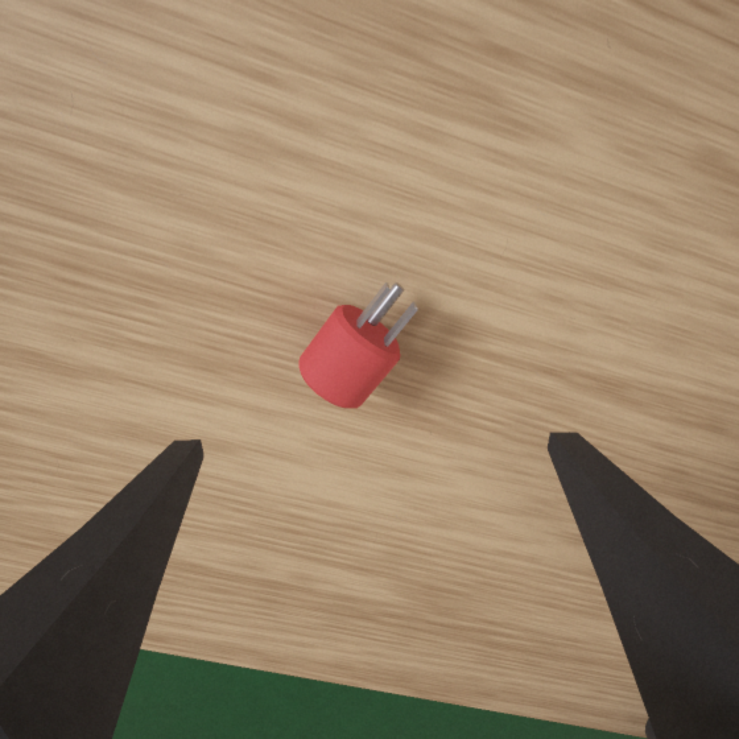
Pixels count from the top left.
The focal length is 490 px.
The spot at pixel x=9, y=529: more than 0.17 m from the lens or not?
Yes
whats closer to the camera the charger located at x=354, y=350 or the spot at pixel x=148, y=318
The charger located at x=354, y=350, I think.
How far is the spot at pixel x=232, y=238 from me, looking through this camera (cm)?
19 cm.
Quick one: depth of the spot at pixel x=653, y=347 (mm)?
Roughly 213 mm from the viewpoint.
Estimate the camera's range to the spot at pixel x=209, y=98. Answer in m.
It's about 0.17 m away.
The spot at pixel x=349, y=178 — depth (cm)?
It's 18 cm away.
